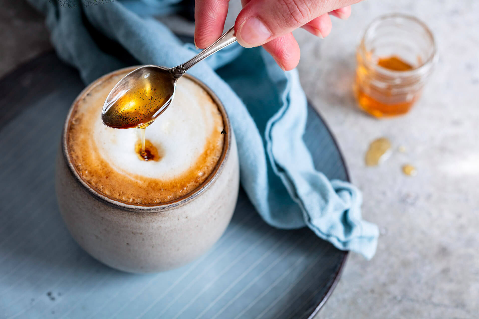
Any idea how far the surface at (145, 146) is from the speckled stoneware mug at (148, 223)? Tell me briefly.
approx 0.040 m
Give me the depth of the silver spoon. Tell me briefly.
Depth: 0.311 m.
Depth check: is the glass jar at (394, 64) in front of the speckled stoneware mug at (148, 223) from the camera's point of view? Reply YES or NO.
NO
which of the surface at (442, 101) and the surface at (126, 82) does the camera see from farther away
Answer in a sentence.
The surface at (442, 101) is the more distant one.
Give me the range from the camera to the surface at (212, 149). Tell me briefly.
Somewhere near 0.301 m.
How much distance separates the camera from the surface at (145, 146)? Tell me briefly.
Estimated at 0.308 m.
How far would I have to move to get from the glass jar at (394, 64) to the silver spoon at (157, 82) in a straight line? Tell me briefly.
Approximately 0.210 m.
